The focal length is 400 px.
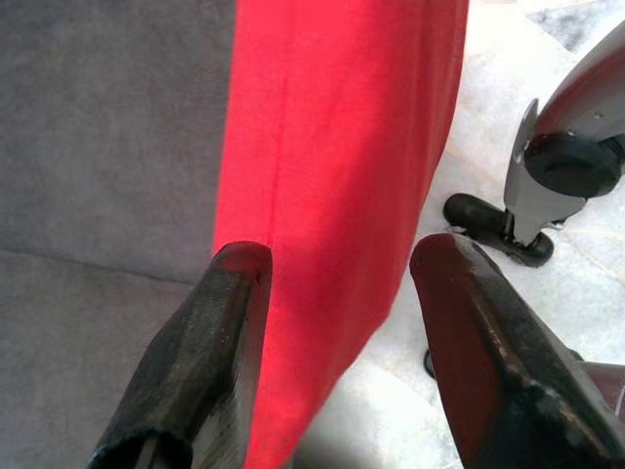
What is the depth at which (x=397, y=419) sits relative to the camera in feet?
2.208

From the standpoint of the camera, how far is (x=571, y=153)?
34.1 cm

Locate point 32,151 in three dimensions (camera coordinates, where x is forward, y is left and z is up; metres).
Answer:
(0.367, 0.263, 0.076)

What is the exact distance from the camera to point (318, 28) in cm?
11.1

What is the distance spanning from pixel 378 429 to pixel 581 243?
45.8cm

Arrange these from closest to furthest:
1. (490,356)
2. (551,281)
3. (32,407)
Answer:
(490,356) < (32,407) < (551,281)

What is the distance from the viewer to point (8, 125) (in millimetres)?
378

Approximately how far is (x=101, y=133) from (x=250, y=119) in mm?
290

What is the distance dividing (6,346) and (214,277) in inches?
14.73

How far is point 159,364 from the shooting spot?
6.0 cm

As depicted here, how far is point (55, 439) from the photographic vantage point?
31.4cm

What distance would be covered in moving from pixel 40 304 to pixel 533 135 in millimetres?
480

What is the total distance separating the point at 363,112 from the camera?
0.113 meters

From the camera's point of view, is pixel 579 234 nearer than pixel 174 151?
No

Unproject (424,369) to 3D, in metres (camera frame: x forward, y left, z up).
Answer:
(0.677, -0.187, -0.234)

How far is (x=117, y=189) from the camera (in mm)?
347

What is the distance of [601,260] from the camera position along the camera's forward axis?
2.079 ft

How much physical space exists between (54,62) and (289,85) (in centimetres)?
37.1

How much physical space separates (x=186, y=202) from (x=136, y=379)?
0.298m

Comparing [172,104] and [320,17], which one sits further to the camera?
[172,104]

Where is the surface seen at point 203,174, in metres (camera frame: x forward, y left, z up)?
(0.342, 0.096, 0.051)

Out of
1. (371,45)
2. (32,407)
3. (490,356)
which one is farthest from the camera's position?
(32,407)

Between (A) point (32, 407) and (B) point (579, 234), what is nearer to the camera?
(A) point (32, 407)
